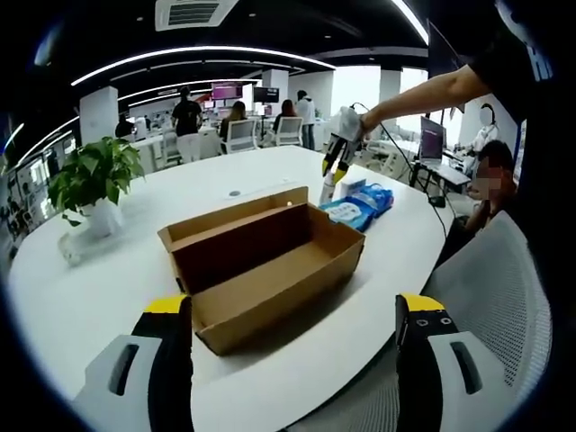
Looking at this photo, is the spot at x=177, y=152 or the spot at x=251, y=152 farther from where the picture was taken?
The spot at x=177, y=152.
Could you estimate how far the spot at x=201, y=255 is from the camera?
0.29 metres.
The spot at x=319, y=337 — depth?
0.24 metres.
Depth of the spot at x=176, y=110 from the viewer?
2.07 metres.
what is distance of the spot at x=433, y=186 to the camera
2.11 metres.
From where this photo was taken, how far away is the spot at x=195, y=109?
2.23 metres.
